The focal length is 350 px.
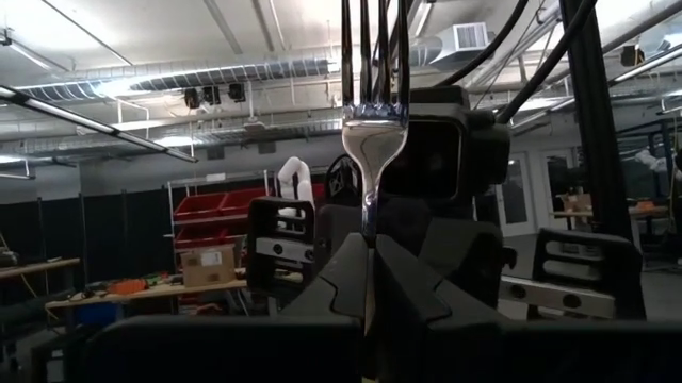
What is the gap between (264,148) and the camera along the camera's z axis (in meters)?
5.18

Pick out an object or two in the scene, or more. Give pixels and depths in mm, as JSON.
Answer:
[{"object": "fork", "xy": [372, 128], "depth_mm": 107}]

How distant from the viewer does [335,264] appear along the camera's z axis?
3.23 inches

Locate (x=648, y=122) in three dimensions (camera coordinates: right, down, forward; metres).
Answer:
(3.954, -0.932, 4.422)

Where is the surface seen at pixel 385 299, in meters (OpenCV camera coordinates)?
(0.011, 0.027, 0.087)

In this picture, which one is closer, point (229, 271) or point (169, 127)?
point (229, 271)

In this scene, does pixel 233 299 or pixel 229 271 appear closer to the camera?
pixel 229 271

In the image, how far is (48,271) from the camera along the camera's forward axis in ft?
11.10

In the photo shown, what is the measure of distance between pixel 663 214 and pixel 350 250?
17.526 feet

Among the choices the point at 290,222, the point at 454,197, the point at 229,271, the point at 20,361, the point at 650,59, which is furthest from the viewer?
the point at 650,59

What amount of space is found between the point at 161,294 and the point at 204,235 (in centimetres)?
152.6

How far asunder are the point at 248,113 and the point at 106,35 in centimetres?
177.9

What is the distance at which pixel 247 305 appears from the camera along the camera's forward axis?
3072 mm

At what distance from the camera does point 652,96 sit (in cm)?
460.2

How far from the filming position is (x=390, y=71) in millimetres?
107

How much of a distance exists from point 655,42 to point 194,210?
5854mm

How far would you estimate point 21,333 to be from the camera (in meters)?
3.03

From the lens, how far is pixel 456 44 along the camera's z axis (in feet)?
11.39
